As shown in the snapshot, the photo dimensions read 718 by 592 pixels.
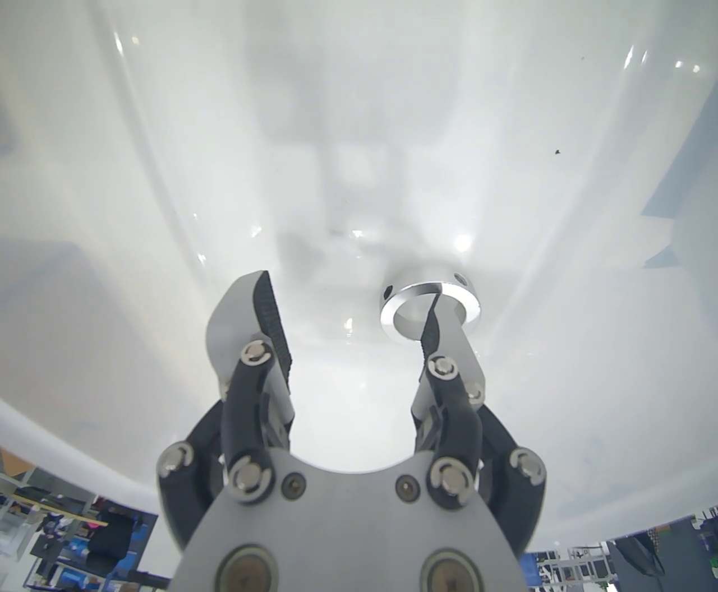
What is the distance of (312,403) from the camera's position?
0.240 metres

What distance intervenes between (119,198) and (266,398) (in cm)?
12.6

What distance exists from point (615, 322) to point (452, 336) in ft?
0.406

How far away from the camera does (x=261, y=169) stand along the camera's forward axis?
0.108 metres

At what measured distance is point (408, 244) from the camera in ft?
0.409

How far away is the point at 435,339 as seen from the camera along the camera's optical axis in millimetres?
105

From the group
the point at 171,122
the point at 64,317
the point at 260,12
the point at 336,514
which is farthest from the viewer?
the point at 64,317

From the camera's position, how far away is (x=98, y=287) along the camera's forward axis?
6.27 inches

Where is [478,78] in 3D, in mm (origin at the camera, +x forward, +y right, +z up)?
(82, 41, 72)

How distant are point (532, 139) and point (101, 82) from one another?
6.35 inches

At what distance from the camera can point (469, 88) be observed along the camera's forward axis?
8.5cm

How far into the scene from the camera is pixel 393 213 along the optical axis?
0.116m

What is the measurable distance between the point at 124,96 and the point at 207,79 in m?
0.036

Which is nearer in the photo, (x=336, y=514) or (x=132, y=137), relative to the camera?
(x=336, y=514)

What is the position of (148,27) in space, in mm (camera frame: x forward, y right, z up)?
(79, -67, 91)

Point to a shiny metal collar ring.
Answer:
(425, 301)

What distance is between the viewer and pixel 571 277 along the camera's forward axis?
5.08 inches

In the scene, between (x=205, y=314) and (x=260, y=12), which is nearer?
(x=260, y=12)
